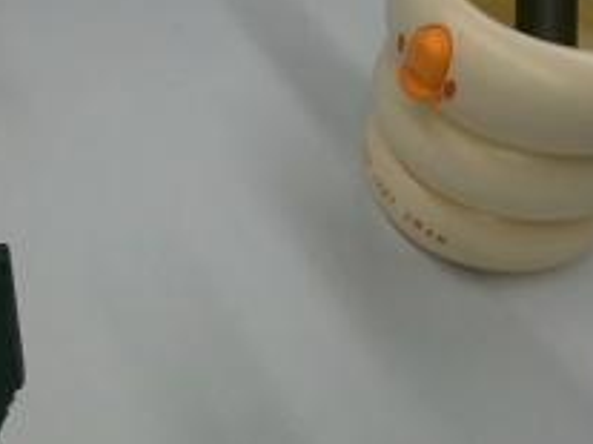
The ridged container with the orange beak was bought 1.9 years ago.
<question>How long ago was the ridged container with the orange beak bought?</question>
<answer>1.9 years ago</answer>
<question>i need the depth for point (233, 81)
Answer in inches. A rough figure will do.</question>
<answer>12 inches</answer>
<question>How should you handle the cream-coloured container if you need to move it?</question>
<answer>Grip it gently by its rim or sides and keep it upright so that whatever is inside doesn't tip out.</answer>
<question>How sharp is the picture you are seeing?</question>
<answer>Somewhat soft and blurry</answer>
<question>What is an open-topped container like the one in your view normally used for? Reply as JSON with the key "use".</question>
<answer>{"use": "holding small items such as pens"}</answer>
